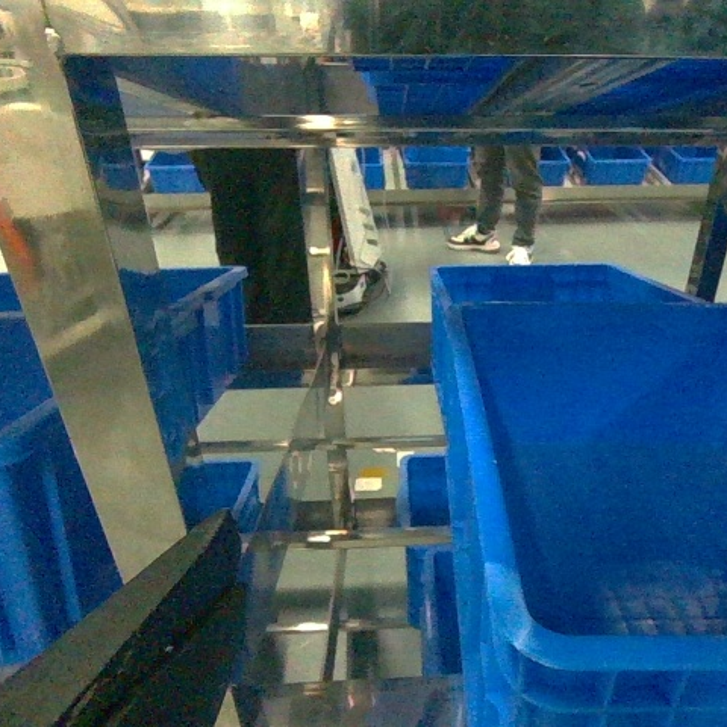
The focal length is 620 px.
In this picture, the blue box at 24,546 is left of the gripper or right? left
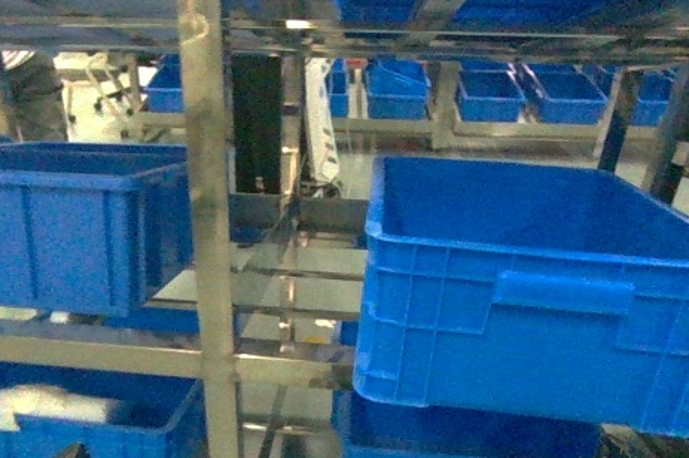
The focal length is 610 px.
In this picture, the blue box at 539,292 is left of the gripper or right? right
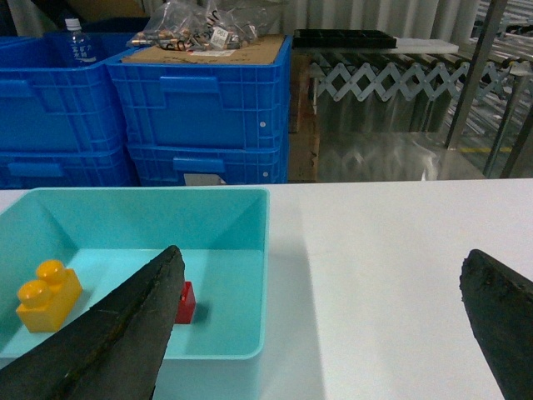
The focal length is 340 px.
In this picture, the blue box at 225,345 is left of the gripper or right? left
